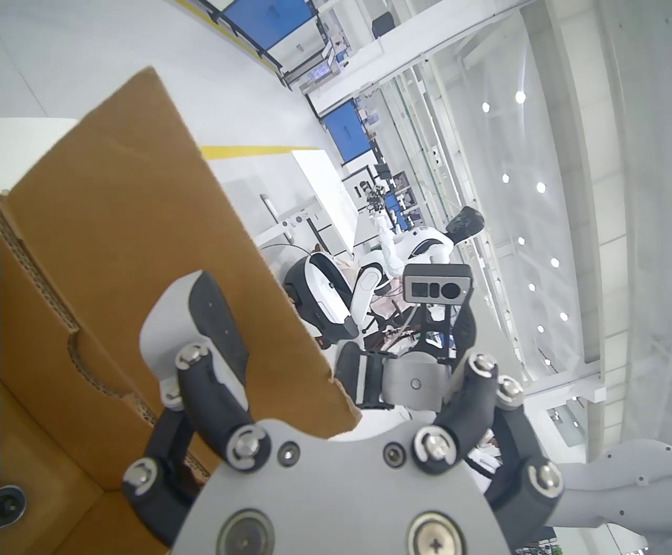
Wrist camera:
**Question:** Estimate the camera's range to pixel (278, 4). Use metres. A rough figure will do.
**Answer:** 3.2 meters.

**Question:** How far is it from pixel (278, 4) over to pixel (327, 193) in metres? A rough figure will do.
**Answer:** 3.7 meters.

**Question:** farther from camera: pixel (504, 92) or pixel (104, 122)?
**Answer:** Pixel (504, 92).

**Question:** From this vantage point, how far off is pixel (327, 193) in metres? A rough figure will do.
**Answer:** 1.5 meters.

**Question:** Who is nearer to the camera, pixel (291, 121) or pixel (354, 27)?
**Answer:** Pixel (291, 121).

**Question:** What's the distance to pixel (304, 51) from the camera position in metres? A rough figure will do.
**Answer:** 4.9 meters.

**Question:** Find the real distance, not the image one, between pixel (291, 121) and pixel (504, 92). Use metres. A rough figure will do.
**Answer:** 5.6 meters.

